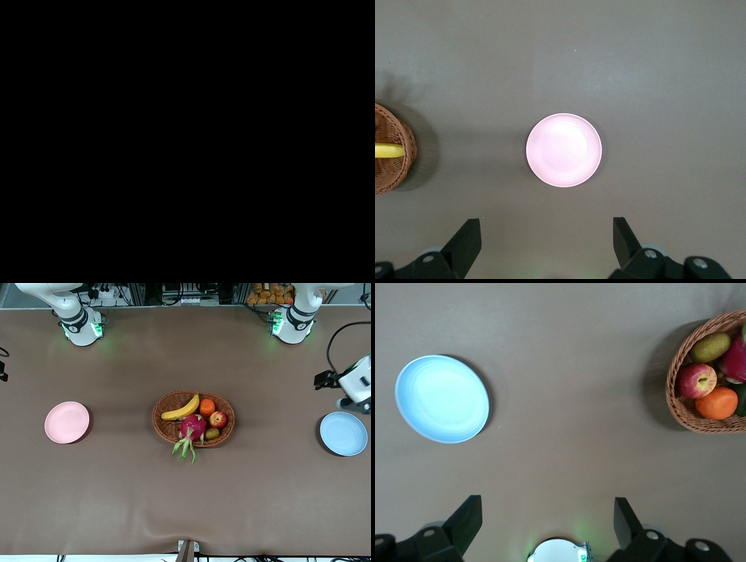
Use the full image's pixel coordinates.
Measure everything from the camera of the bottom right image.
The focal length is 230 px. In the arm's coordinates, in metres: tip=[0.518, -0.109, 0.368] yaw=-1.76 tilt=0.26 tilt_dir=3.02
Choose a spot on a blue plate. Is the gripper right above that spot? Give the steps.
Blue plate: at (441, 399)
Where the gripper would land: (554, 396)
Offset right in the picture ≈ -0.255 m
Offset up in the picture ≈ 0.003 m
Picture right, in the arm's axes = (cos(yaw), sin(yaw)) = (cos(-1.76), sin(-1.76)) = (-0.188, -0.982)
Picture up, in the arm's axes = (-sin(yaw), cos(yaw)) = (0.982, -0.188)
Move = offset right × picture right + offset up × picture up = -0.255 × (-0.188, -0.982) + 0.003 × (0.982, -0.188) = (0.051, 0.250) m
New position = tip + move = (0.518, -0.109) + (0.051, 0.250) = (0.569, 0.141) m
Distance to move = √(0.051² + 0.250²) = 0.255 m
Lined up (within 0.02 m)? 0.255 ≥ 0.02, so no
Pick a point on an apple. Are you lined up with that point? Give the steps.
Apple: at (697, 381)
Where the gripper would land: (554, 396)
Offset right in the picture ≈ 0.281 m
Offset up in the picture ≈ 0.041 m
Picture right, in the arm's axes = (cos(yaw), sin(yaw)) = (cos(-1.76), sin(-1.76)) = (-0.188, -0.982)
Picture up, in the arm's axes = (-sin(yaw), cos(yaw)) = (0.982, -0.188)
Move = offset right × picture right + offset up × picture up = 0.281 × (-0.188, -0.982) + 0.041 × (0.982, -0.188) = (-0.013, -0.284) m
New position = tip + move = (0.518, -0.109) + (-0.013, -0.284) = (0.505, -0.393) m
Distance to move = √((-0.013)² + (-0.284)²) = 0.284 m
Lined up (within 0.02 m)? 0.284 ≥ 0.02, so no
